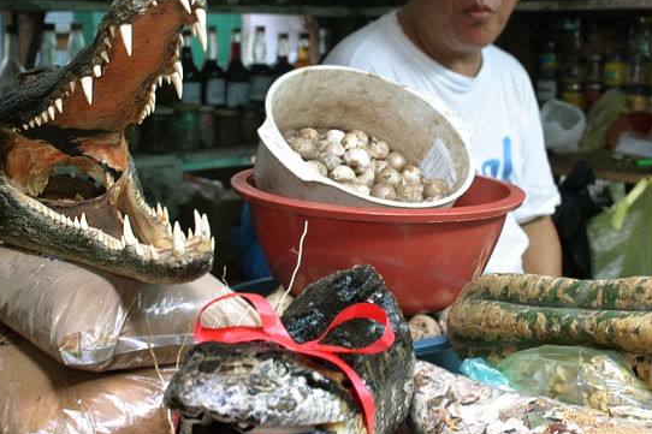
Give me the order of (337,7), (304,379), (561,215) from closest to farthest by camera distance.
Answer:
(304,379) → (561,215) → (337,7)

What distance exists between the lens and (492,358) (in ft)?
4.62

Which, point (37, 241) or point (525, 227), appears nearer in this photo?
point (37, 241)

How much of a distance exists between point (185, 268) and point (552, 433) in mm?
537

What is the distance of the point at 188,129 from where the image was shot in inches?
163

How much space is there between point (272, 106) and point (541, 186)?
1.40 metres

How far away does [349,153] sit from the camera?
1772 mm

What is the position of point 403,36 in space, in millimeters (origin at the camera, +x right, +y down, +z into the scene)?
(246, -572, 2711)

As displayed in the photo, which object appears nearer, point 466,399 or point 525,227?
point 466,399

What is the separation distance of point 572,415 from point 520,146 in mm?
1861

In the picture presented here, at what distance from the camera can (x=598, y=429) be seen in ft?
3.31

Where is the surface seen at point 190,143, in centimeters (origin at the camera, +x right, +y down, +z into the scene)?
(-65, -35, 415)

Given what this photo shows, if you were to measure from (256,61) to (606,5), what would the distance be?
1.88 meters

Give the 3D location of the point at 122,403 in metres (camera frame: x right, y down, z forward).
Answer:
(-0.30, 0.27, 1.28)

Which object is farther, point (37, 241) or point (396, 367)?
point (37, 241)

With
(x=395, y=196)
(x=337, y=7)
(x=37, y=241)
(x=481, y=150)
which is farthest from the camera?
(x=337, y=7)

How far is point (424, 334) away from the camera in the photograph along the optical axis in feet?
5.26

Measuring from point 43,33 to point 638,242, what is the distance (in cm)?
279

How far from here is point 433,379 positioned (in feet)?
3.97

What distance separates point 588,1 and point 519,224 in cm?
180

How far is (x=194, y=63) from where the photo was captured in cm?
453

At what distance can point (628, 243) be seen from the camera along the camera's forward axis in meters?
3.63

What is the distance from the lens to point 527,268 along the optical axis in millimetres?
2824
